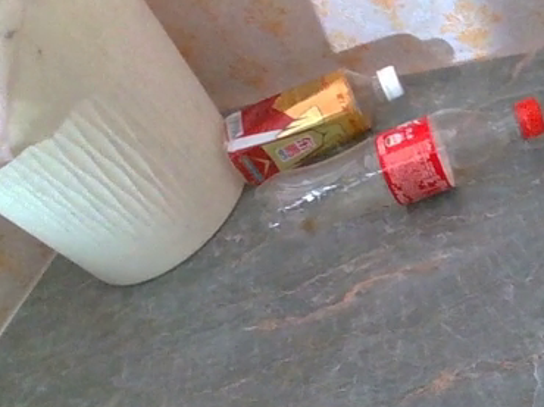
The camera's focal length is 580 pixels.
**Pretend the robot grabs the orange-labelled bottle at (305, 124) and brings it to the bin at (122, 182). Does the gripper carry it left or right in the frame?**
Left

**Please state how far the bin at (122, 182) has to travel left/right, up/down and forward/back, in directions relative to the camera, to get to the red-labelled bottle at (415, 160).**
Right by 25.0 cm, up by 0.9 cm, back by 6.3 cm

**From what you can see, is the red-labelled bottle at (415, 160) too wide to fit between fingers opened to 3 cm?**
Yes

